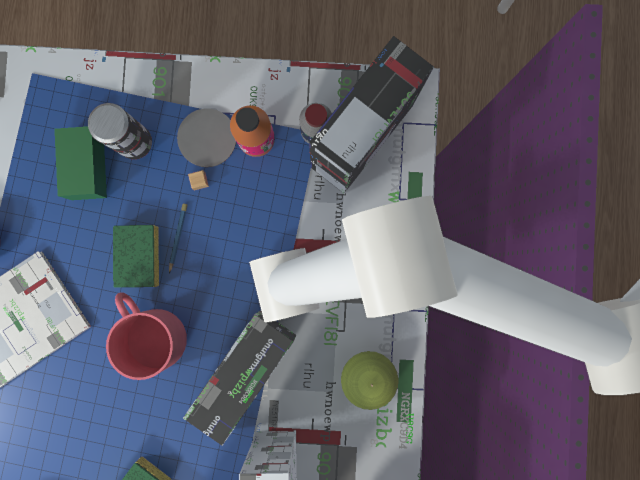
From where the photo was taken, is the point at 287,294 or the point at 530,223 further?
the point at 530,223

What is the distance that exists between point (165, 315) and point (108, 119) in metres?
0.28

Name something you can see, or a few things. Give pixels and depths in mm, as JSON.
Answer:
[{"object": "bottle", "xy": [252, 130], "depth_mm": 892}, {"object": "block", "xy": [79, 164], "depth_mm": 956}]

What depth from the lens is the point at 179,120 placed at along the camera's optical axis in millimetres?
1015

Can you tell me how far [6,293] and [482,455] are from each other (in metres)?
0.80

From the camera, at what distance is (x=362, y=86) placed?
2.693 feet

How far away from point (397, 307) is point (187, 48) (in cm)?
152.6

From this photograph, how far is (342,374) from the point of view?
0.95m

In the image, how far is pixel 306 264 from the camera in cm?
66.3

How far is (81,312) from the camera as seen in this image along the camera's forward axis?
3.278 feet

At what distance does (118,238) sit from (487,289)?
2.024ft

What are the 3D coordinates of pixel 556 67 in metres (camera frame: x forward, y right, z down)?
(0.875, 0.307, -0.224)

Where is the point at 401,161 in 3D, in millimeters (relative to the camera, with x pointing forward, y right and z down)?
(1013, 123, -118)

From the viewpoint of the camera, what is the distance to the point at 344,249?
0.56 m

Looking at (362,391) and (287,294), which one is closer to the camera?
(287,294)

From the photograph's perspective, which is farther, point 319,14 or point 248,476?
point 319,14

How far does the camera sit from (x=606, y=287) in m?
1.80

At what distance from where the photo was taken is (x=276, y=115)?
1.02 metres
